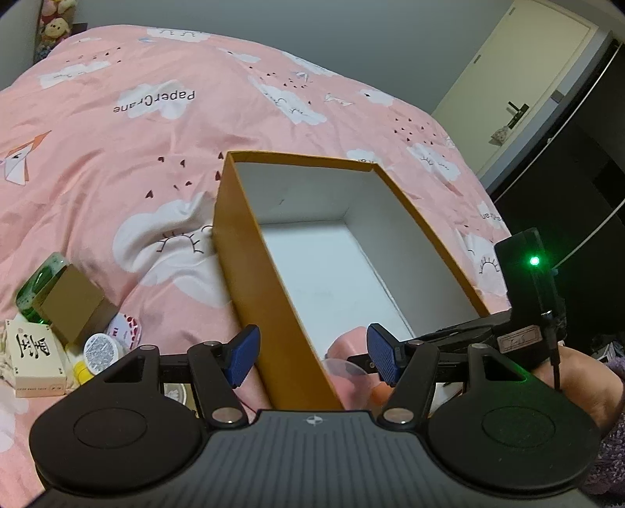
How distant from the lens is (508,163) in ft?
5.878

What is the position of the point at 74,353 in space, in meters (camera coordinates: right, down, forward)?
(-0.235, 0.090, 0.203)

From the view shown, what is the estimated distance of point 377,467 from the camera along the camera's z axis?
1.77 inches

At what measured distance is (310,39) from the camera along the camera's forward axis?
1.673 m

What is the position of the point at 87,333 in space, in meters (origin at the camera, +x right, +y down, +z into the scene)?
(-0.215, 0.068, 0.208)

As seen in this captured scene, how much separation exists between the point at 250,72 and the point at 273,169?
556 mm

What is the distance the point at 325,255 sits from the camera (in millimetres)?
415

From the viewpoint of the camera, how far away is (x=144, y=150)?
14.43 inches

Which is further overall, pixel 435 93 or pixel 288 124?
pixel 435 93

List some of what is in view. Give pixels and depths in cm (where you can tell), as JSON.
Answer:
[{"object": "open orange box", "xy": [250, 270], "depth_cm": 25.3}, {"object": "yellow cap", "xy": [82, 371], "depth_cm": 19.4}, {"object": "green bottle", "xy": [39, 281]}, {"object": "round white tin", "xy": [102, 350], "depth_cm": 20.4}, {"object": "brown cardboard box", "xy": [74, 303], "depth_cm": 20.6}]

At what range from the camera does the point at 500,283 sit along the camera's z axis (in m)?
0.529

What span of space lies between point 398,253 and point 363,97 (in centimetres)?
92.4

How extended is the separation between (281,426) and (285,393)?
0.189 m

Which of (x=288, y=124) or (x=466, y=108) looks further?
(x=466, y=108)

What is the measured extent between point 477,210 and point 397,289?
26.75 inches

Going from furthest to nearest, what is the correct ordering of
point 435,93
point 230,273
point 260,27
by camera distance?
point 435,93 > point 260,27 > point 230,273

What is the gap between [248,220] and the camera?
246mm

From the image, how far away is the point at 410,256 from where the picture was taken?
1.226ft
